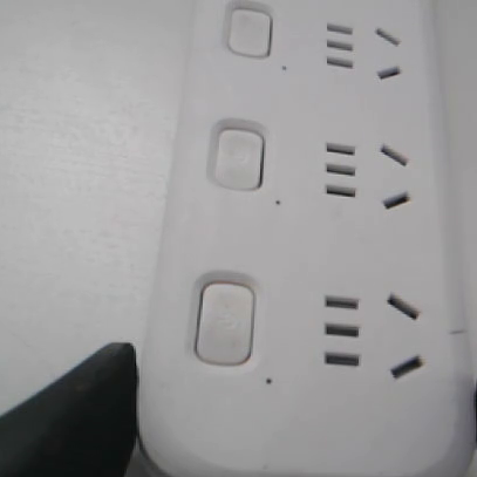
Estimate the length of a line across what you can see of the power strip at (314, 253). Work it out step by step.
Physical size ≈ 6.7 cm
Edges: (159, 253), (454, 253)
Size in the image = 454 - 159 = 295 px
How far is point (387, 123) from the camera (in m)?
0.15
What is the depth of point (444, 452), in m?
0.10
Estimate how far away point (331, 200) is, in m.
0.13
